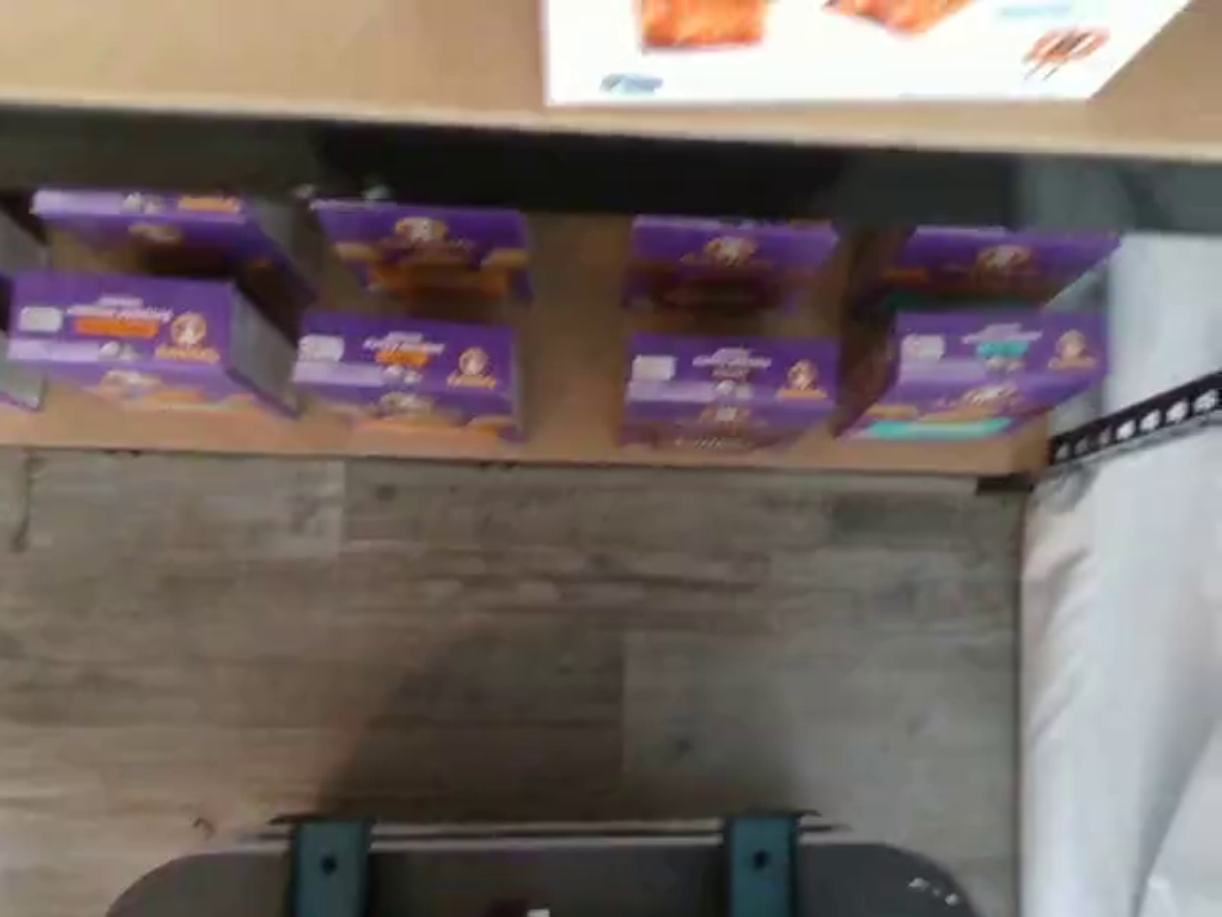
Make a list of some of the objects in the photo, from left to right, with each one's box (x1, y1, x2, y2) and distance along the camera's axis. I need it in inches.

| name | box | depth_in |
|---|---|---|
| purple snack box | [0, 214, 46, 411] | 35.2 |
| purple snack box | [8, 271, 296, 413] | 28.9 |
| purple snack box | [31, 189, 325, 309] | 32.4 |
| purple snack box | [294, 311, 521, 439] | 29.0 |
| purple snack box | [313, 201, 533, 302] | 32.5 |
| white food box | [542, 0, 1190, 105] | 10.6 |
| purple snack box | [622, 332, 838, 451] | 29.3 |
| purple snack box | [624, 216, 838, 311] | 32.6 |
| purple snack box | [846, 311, 1107, 441] | 29.6 |
| purple snack box | [869, 227, 1119, 309] | 32.7 |
| white plastic sheet | [1022, 237, 1222, 917] | 37.3 |

